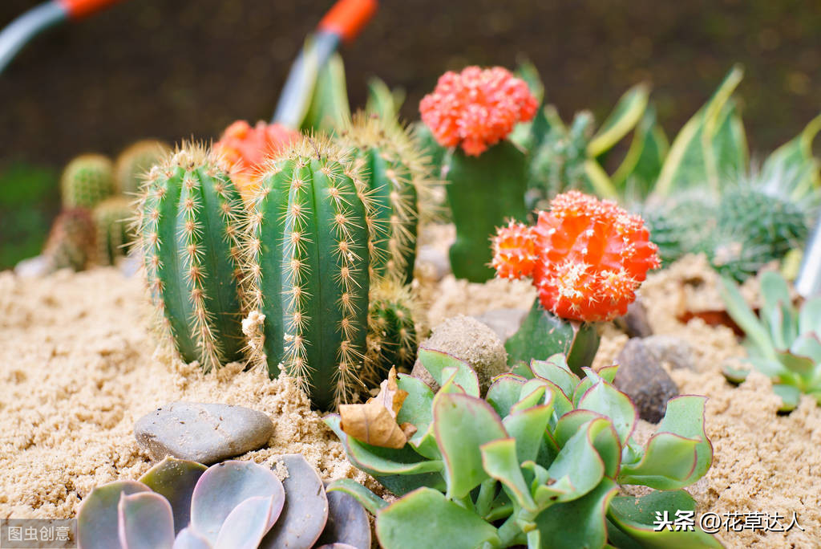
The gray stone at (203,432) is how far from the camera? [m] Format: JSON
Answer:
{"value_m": 0.313}
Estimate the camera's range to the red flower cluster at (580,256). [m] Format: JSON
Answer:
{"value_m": 0.328}
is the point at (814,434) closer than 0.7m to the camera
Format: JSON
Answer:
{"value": true}
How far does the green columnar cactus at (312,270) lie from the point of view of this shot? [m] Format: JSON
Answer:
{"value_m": 0.320}
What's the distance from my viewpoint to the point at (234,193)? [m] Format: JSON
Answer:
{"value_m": 0.342}
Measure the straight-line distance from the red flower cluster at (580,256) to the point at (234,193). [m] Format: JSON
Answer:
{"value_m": 0.124}
